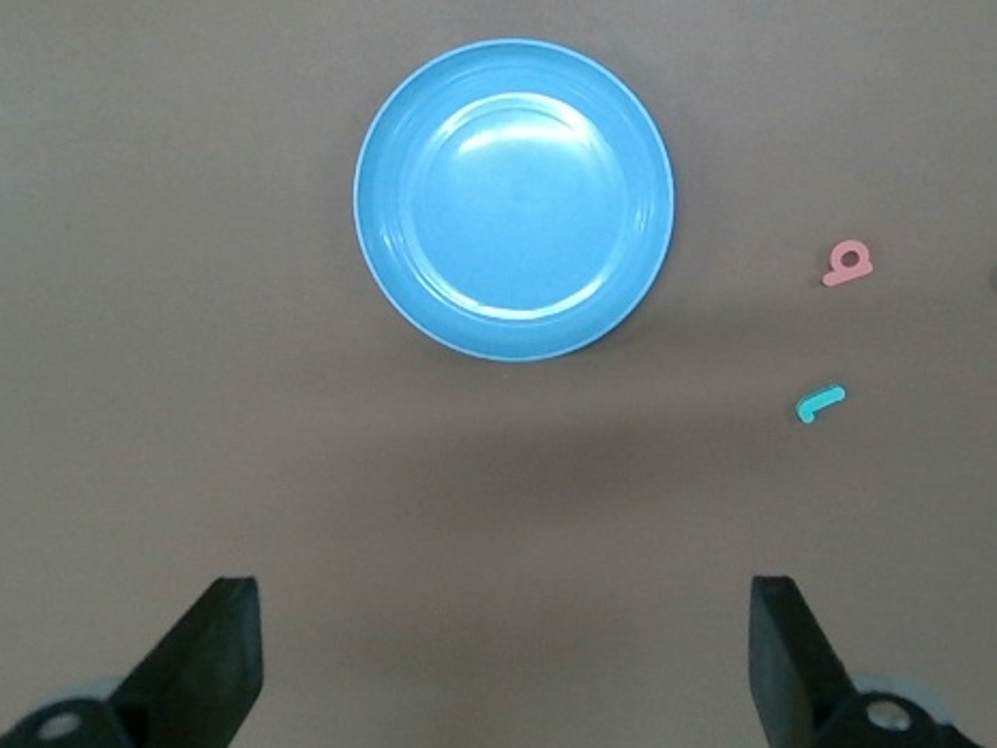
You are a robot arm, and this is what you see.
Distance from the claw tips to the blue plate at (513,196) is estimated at 38.4 centimeters.
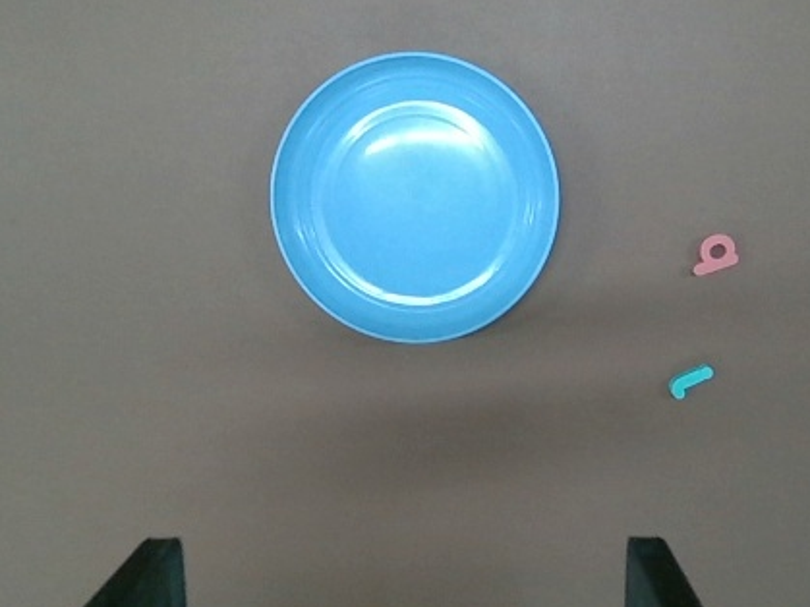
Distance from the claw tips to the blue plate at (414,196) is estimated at 38.4 centimeters.
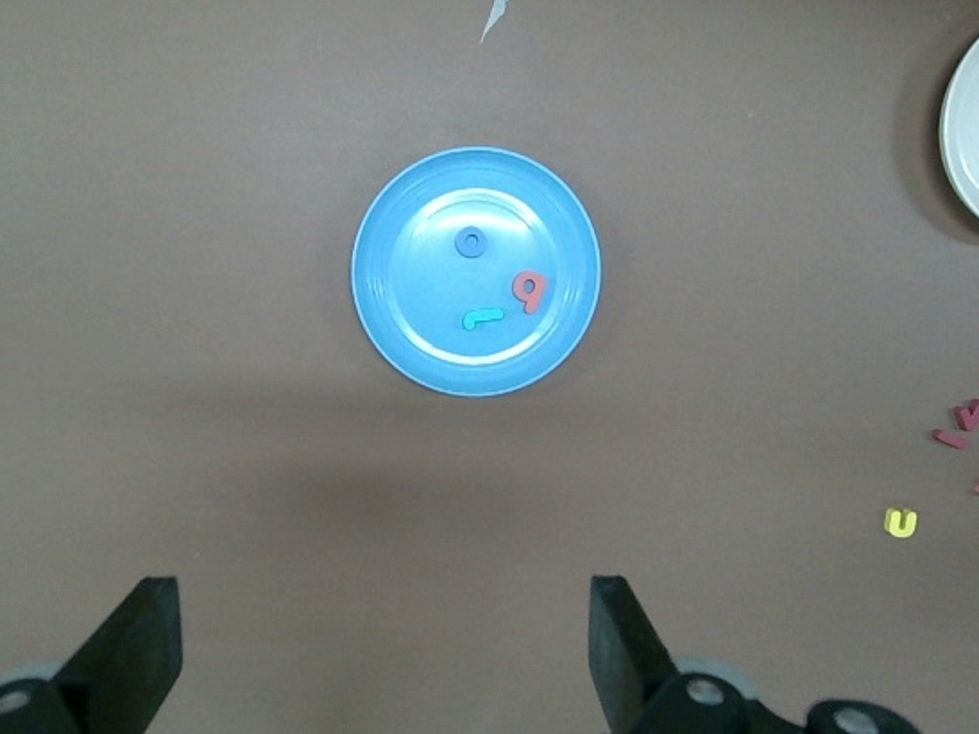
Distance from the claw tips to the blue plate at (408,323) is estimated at 41.4 centimeters.
